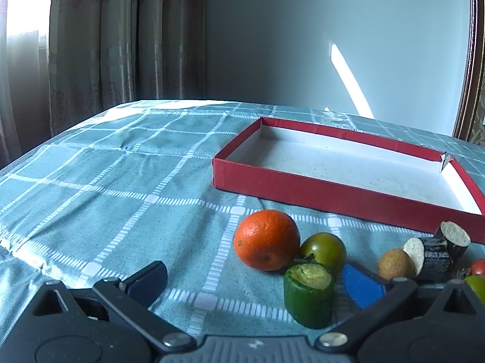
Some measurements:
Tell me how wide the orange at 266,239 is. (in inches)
Roughly 1.7 in.

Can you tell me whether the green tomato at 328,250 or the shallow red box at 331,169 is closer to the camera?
The green tomato.

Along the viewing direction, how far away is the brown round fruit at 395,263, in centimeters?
Roughly 16.3 cm.

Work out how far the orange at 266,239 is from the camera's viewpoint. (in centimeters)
Roughly 16.5 cm.

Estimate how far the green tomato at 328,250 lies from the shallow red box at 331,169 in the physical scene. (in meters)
Roughly 0.183 m.

